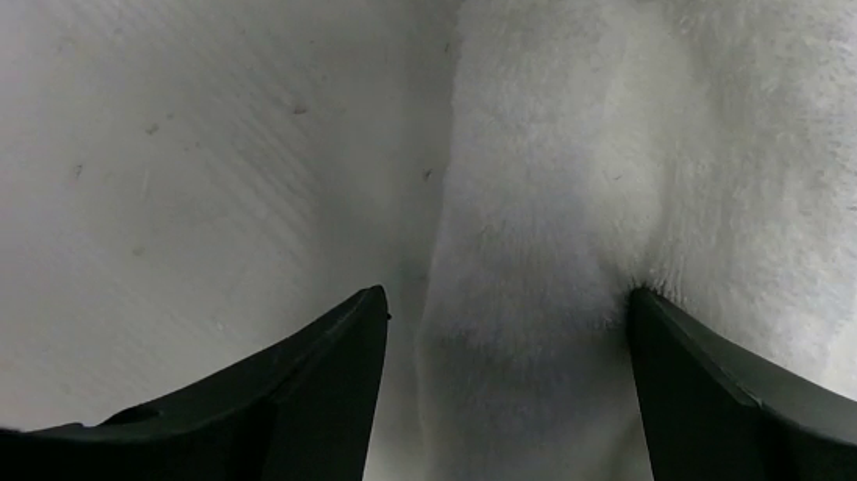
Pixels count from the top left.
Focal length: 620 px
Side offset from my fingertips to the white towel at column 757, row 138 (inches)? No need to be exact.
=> right by 2 in
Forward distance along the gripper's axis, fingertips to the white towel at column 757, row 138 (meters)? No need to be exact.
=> roughly 0.03 m
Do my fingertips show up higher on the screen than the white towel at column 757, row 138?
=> no
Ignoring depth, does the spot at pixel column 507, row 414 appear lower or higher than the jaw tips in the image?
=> lower
